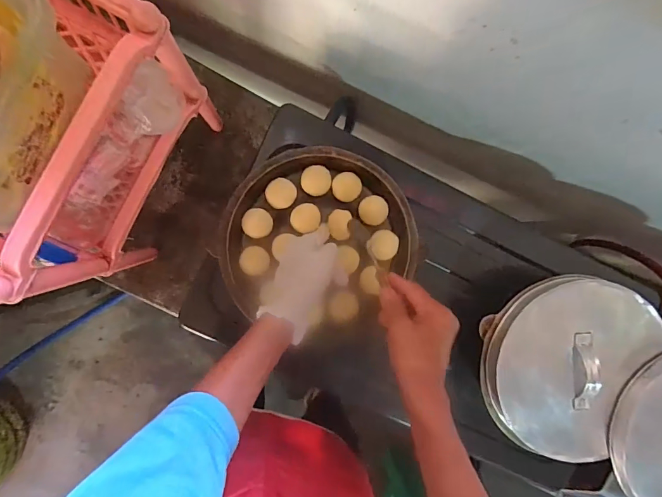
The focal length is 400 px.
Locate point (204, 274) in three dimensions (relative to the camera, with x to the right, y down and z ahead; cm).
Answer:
(-19.4, 3.9, 60.7)

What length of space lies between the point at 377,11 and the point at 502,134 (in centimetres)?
30.0

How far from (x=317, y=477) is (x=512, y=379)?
0.33 meters

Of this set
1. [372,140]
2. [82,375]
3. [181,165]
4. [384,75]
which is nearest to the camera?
[384,75]

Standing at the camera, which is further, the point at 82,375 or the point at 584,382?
the point at 82,375

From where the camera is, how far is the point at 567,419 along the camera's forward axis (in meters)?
0.57

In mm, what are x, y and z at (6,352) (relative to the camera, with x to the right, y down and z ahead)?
(-829, 266, 998)

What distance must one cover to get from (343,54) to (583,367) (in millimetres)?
568

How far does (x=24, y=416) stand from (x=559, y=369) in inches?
49.42

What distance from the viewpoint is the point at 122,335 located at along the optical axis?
1101 mm

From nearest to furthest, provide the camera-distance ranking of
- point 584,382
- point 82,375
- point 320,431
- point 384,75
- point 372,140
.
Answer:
point 584,382, point 384,75, point 320,431, point 372,140, point 82,375

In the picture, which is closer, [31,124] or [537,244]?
[31,124]

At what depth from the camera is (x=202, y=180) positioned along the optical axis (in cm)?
69.1

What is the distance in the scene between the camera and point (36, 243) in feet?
1.05

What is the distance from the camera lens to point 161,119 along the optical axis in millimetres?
475

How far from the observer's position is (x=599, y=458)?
22.97 inches

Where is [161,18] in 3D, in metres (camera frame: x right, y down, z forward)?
(-0.142, -0.193, 0.333)

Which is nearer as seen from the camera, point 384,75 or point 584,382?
point 584,382

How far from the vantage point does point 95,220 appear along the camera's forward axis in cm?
50.3

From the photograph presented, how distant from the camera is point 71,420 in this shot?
109.4cm

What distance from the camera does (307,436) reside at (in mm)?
746

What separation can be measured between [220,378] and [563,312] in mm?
466

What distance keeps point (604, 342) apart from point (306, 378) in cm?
78.6
